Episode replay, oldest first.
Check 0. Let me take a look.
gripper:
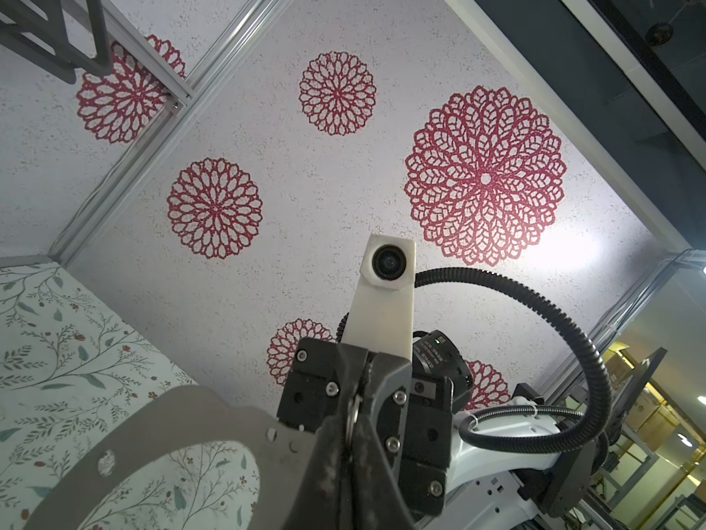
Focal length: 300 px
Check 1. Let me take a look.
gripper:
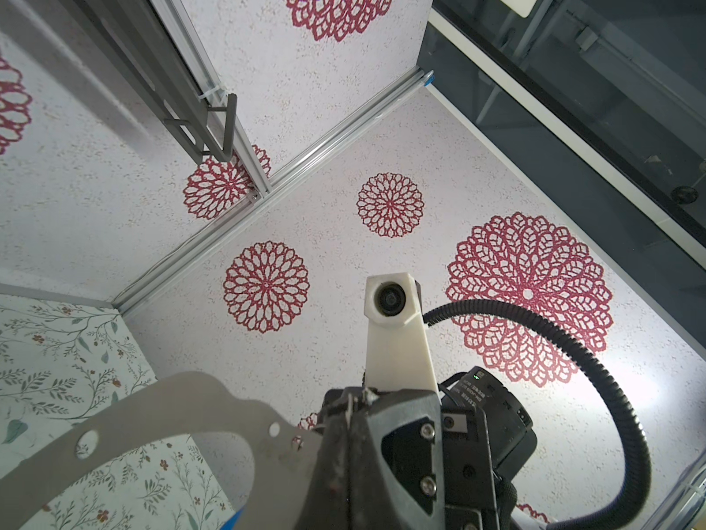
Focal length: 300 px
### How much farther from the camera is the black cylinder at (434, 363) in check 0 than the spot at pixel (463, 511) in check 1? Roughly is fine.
11cm.

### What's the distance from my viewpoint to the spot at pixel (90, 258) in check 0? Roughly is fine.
65cm.

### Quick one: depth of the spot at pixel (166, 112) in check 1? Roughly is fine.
34cm.

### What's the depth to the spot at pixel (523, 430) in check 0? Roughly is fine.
35cm.

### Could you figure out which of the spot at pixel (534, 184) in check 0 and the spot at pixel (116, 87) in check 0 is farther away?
The spot at pixel (534, 184) in check 0.

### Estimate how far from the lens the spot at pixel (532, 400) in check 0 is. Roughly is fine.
41cm.

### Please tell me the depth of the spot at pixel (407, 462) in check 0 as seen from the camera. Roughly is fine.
16cm.

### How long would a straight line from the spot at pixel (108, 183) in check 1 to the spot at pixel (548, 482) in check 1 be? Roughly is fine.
97cm.

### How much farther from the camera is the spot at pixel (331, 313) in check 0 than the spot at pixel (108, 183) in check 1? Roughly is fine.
23cm.

